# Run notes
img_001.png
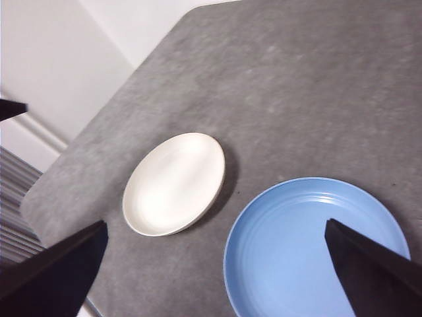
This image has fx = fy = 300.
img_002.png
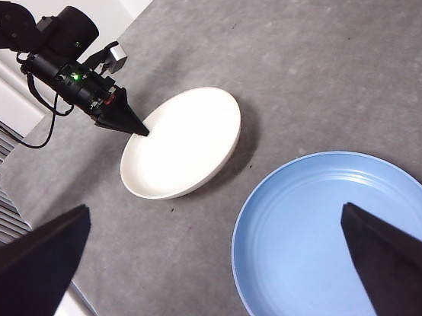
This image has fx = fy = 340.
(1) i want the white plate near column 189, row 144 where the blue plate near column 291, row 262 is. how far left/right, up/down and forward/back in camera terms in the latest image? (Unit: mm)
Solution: right by 114, down by 115, back by 149
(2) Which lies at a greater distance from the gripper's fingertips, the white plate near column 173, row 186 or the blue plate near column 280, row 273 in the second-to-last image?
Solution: white plate
